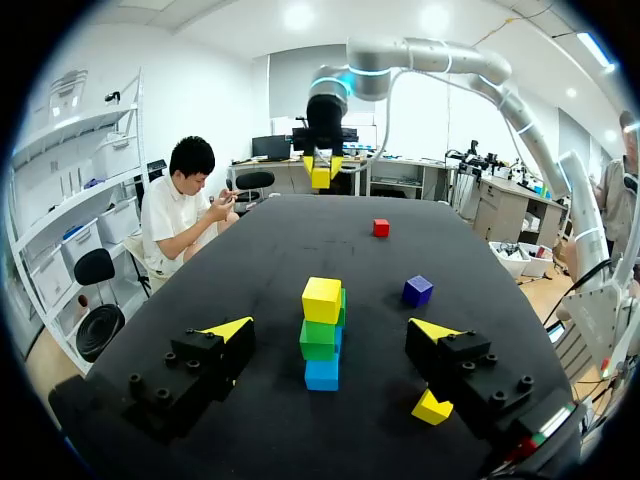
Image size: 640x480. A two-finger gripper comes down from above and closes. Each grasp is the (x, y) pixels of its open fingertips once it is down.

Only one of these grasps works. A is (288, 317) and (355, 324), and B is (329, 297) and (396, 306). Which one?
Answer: A

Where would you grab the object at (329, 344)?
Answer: [[294, 317], [349, 322]]

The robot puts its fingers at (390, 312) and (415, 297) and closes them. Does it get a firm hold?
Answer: No

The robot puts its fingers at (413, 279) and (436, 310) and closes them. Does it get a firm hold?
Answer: Yes

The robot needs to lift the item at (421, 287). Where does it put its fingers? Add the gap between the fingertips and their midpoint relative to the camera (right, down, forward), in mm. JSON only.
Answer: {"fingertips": [[399, 284], [432, 308]], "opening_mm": 67, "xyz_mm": [127, 76, 286]}

